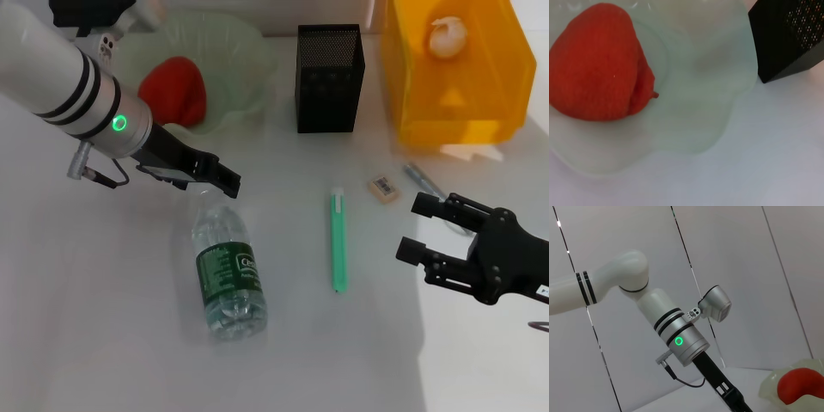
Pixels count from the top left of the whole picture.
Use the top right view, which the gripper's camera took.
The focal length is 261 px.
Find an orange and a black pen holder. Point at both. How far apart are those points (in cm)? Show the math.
Orange: at (596, 64), depth ≈ 16.2 cm
Black pen holder: at (785, 38), depth ≈ 23.9 cm
Gap in the image plane ≈ 15.0 cm
Depth gap = 23.9 - 16.2 = 7.7 cm
Total distance = sqrt(gap in the image plane^2 + depth gap^2) = sqrt(15.0^2 + 7.7^2) = 16.9 cm
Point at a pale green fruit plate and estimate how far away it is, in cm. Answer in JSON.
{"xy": [716, 81], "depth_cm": 22.4}
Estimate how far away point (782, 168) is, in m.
0.251
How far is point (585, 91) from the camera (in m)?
0.165
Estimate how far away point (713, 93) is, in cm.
21.7
